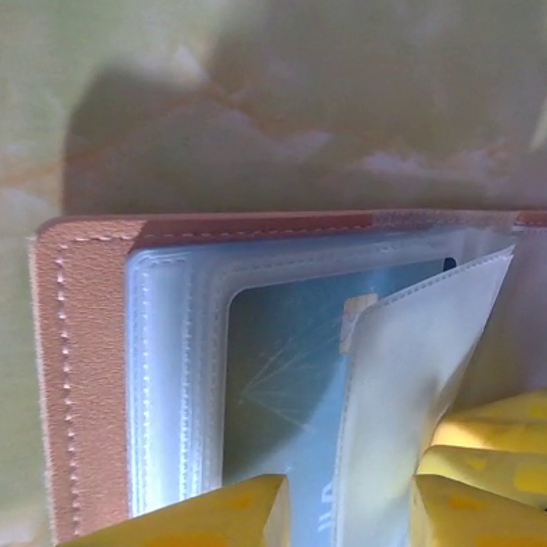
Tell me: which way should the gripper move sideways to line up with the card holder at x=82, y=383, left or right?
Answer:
Left.
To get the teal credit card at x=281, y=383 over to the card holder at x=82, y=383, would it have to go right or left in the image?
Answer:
Left.
